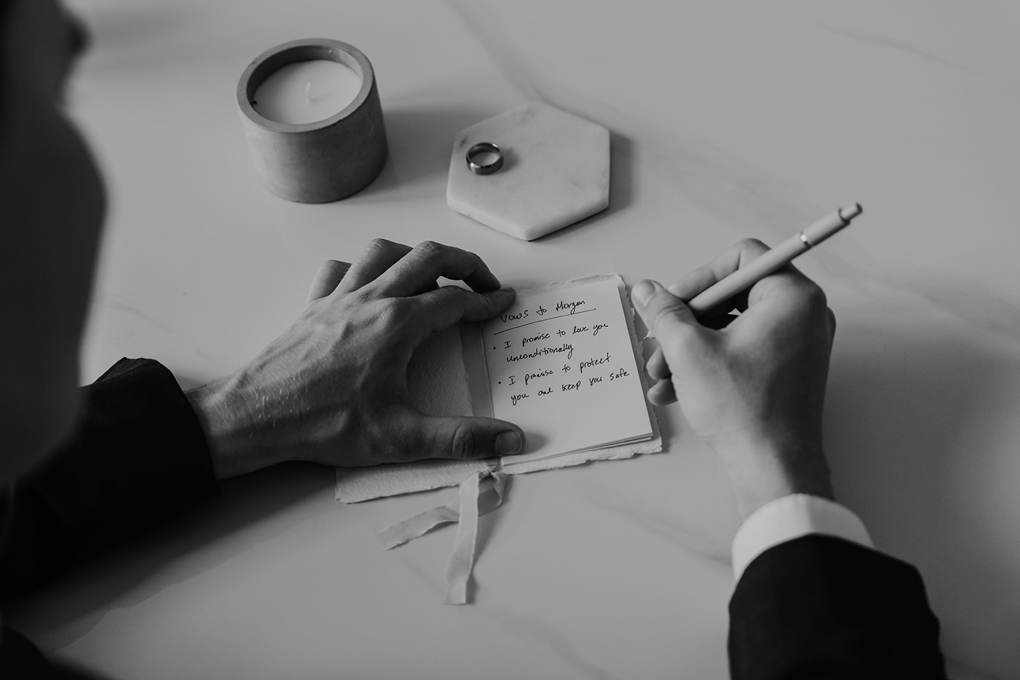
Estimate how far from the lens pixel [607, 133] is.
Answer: ~92.2 centimetres
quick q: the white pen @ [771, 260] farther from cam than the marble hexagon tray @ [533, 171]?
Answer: no
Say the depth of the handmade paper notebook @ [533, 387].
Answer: ~81.5 centimetres
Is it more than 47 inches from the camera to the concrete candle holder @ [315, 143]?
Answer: no
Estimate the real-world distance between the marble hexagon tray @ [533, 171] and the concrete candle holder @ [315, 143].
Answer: ~13.6 centimetres
